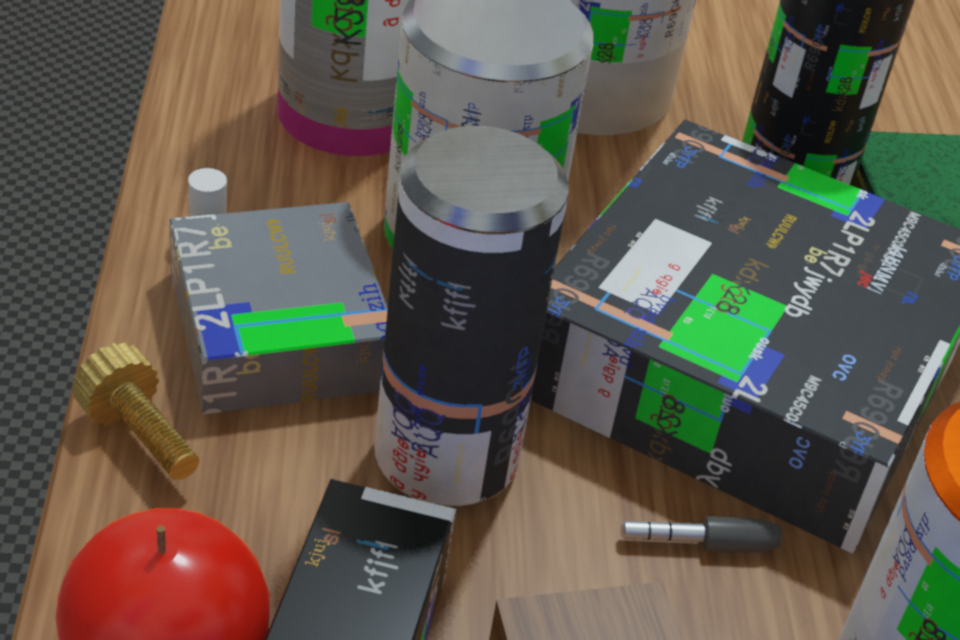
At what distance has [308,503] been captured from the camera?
1.835ft

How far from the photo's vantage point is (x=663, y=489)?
58.3cm

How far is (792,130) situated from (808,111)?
0.012m

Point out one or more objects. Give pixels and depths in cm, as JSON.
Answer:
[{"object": "box", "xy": [278, 306], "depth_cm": 59.1}]

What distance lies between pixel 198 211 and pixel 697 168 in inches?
8.08

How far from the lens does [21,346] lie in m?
1.620

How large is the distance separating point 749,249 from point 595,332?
8.4 cm

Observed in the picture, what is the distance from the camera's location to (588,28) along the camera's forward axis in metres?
0.610

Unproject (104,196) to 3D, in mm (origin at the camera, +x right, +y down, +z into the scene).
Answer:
(-430, -142, 1813)

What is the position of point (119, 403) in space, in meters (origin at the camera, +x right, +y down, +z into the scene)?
(-0.128, 0.030, 0.562)

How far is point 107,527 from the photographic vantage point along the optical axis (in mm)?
479

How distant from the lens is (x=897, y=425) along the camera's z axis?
0.553 m

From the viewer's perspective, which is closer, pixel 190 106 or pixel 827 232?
pixel 827 232

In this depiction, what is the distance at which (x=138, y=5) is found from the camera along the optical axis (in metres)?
2.117

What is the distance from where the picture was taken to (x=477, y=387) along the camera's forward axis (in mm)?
520

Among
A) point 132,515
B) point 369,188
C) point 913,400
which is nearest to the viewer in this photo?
point 132,515

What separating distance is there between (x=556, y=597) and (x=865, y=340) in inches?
6.76

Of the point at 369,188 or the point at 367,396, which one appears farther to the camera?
the point at 369,188
